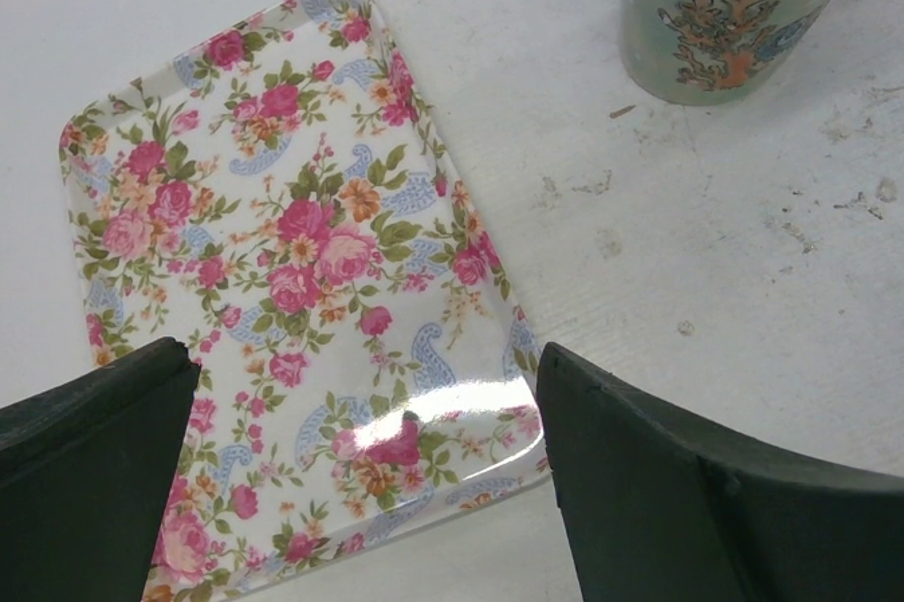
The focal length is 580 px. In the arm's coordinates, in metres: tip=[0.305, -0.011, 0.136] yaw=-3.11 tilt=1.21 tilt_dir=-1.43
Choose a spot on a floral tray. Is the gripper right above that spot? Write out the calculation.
Floral tray: pixel (280, 239)
Where the gripper would land: (443, 407)
Error right in the image ≈ -0.086 m
Error up in the image ≈ 0.090 m
Image right, in the arm's axes = (cos(yaw), sin(yaw)) = (cos(-3.11), sin(-3.11)) = (-1.000, -0.032)
Image up, in the arm's axes = (-sin(yaw), cos(yaw)) = (0.032, -1.000)
Move = error right * image right + error up * image up = -0.086 * (-1.000, -0.032) + 0.090 * (0.032, -1.000) = (0.089, -0.087) m
Goal = tip + move = (0.305, -0.011) + (0.089, -0.087) = (0.394, -0.098) m
Distance to move = sqrt(0.089^2 + (-0.087)^2) = 0.124 m
Lined up (within 0.02 m)? 0.124 >= 0.02, so no
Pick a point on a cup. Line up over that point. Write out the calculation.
Cup: pixel (719, 12)
Where the gripper would land: (443, 407)
Error right in the image ≈ 0.116 m
Error up in the image ≈ 0.132 m
Image right, in the arm's axes = (cos(yaw), sin(yaw)) = (cos(-3.11), sin(-3.11)) = (-1.000, -0.032)
Image up, in the arm's axes = (-sin(yaw), cos(yaw)) = (0.032, -1.000)
Move = error right * image right + error up * image up = 0.116 * (-1.000, -0.032) + 0.132 * (0.032, -1.000) = (-0.112, -0.136) m
Goal = tip + move = (0.305, -0.011) + (-0.112, -0.136) = (0.193, -0.147) m
Distance to move = sqrt((-0.112)^2 + (-0.136)^2) = 0.176 m
Lined up before the move (within 0.02 m)? 0.176 >= 0.02, so no
